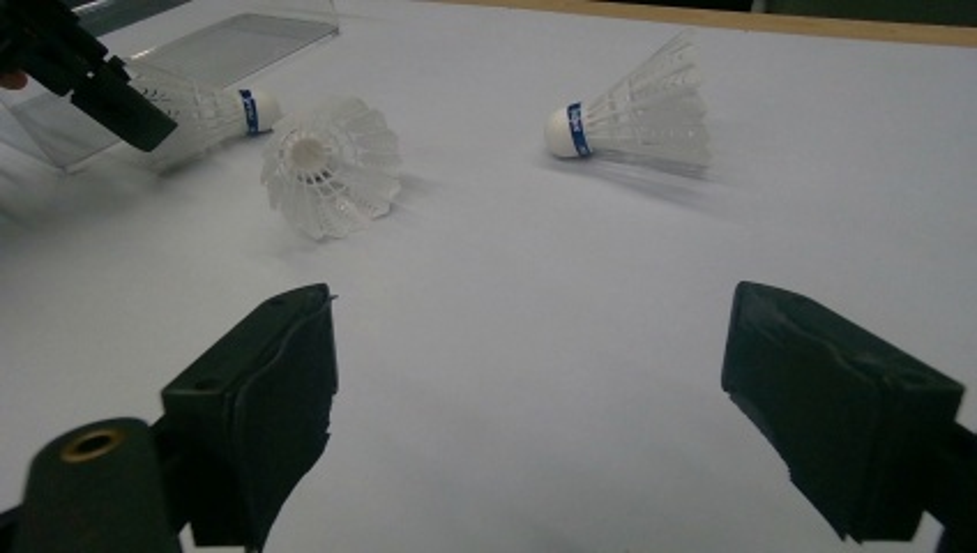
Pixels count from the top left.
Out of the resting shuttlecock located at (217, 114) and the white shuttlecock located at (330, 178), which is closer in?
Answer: The white shuttlecock, it seems.
